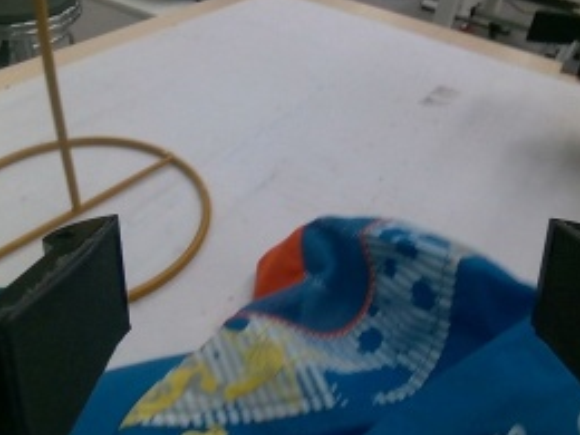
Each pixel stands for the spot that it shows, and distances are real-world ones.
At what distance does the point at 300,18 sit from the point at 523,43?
2.248m

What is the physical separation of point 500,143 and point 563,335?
363 mm

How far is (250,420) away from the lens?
0.605 ft

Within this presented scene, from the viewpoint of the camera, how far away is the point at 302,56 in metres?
0.508

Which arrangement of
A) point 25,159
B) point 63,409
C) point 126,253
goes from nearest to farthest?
point 63,409
point 126,253
point 25,159

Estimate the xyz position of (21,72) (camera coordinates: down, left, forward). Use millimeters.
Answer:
(-131, 242, 426)

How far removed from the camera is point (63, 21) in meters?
1.139

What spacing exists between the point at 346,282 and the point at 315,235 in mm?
28

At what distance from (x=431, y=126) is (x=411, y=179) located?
91mm

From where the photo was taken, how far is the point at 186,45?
0.500 m

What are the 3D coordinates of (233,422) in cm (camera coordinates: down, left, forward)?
(7.8, 2.2, 18.4)

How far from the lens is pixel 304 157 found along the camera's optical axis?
36.6cm

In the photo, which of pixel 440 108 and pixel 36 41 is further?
pixel 36 41

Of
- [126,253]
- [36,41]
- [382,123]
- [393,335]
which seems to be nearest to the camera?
[393,335]

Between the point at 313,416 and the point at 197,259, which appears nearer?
the point at 313,416

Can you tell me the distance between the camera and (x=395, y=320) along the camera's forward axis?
208 millimetres

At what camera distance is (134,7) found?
7.257ft

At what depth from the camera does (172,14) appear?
23.00 inches

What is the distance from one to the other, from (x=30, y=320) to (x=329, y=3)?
71.3 cm

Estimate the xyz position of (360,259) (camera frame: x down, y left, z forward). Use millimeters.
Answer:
(19, -31, 216)

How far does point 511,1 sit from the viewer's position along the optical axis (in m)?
3.007

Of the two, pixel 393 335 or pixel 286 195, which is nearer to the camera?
pixel 393 335

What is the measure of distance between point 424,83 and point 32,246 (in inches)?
15.26
